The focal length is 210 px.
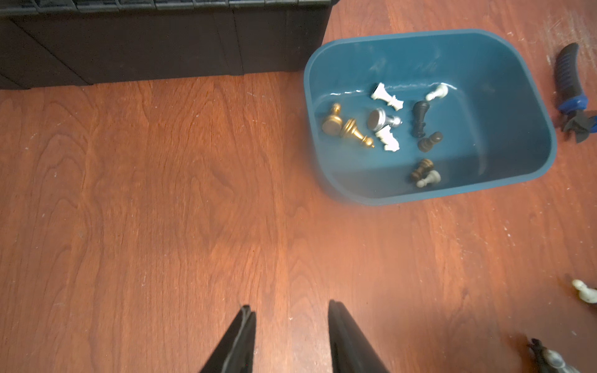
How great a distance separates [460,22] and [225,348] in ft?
1.550

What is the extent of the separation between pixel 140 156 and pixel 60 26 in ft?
0.385

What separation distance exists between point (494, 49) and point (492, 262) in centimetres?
23.1

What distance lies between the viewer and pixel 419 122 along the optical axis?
266 millimetres

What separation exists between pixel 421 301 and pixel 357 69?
262mm

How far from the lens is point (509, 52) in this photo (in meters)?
0.230

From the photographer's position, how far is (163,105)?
258 mm

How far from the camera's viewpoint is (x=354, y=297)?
230 millimetres

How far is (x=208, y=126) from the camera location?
0.256 metres

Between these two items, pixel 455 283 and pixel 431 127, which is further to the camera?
pixel 431 127

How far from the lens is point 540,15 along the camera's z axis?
1.081ft

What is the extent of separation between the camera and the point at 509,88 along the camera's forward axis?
0.779 feet

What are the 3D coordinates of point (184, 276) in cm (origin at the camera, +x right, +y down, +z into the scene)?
(-11.6, 8.6, 21.9)

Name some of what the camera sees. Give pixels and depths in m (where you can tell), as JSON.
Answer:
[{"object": "teal storage box", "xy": [420, 195]}, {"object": "black toolbox", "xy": [162, 42], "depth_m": 0.209}]

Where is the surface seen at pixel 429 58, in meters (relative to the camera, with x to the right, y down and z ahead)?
(0.164, -0.149, 0.254)

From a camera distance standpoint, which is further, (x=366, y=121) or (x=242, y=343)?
(x=366, y=121)

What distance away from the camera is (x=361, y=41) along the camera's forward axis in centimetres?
21.8

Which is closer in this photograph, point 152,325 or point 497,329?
point 152,325
